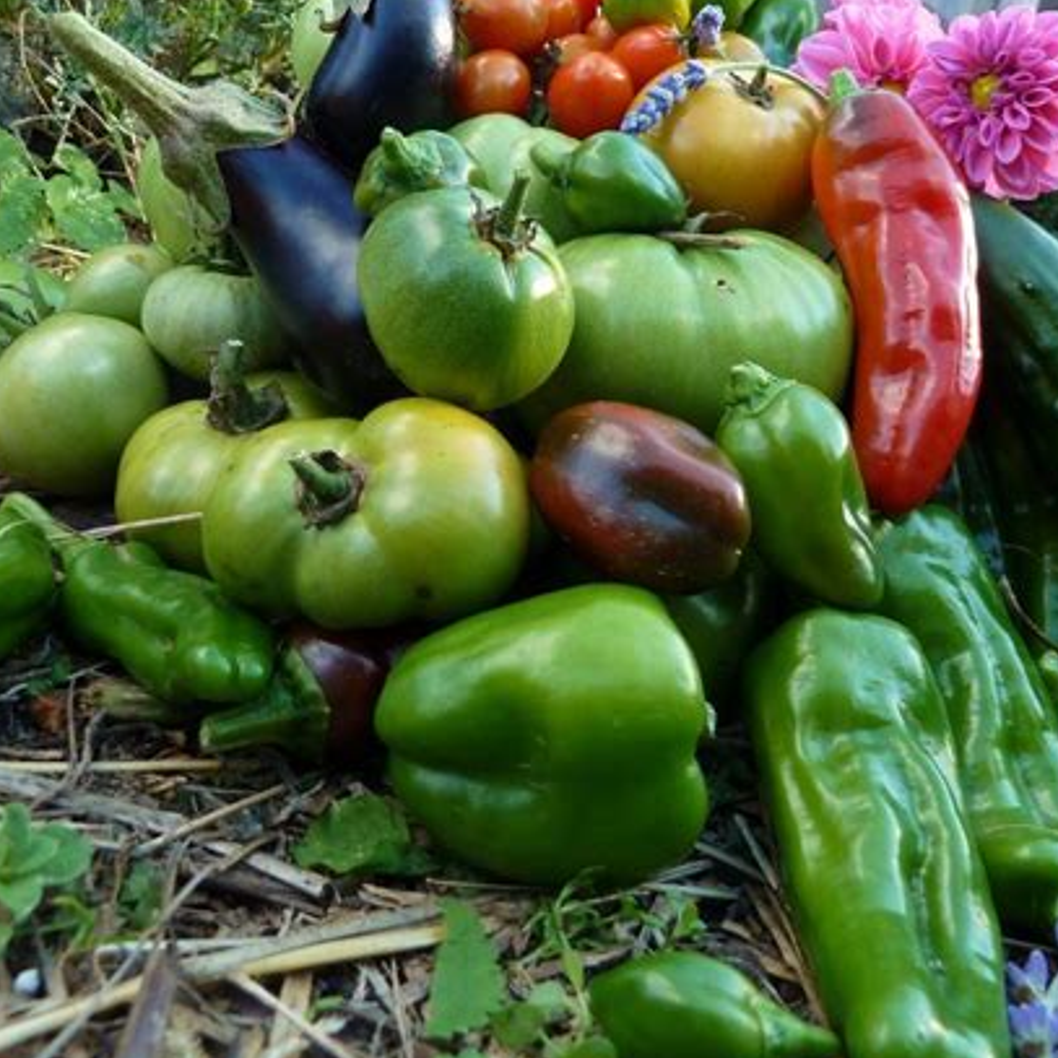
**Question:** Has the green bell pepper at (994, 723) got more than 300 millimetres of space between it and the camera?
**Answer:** yes

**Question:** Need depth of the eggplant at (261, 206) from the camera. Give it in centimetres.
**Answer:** 61.7 centimetres

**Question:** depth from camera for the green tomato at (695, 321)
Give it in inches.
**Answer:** 23.3 inches

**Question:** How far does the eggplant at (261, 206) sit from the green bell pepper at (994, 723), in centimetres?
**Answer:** 27.0 centimetres

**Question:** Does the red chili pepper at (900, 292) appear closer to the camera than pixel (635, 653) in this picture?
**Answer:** no

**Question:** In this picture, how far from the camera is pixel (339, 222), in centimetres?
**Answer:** 61.1 centimetres

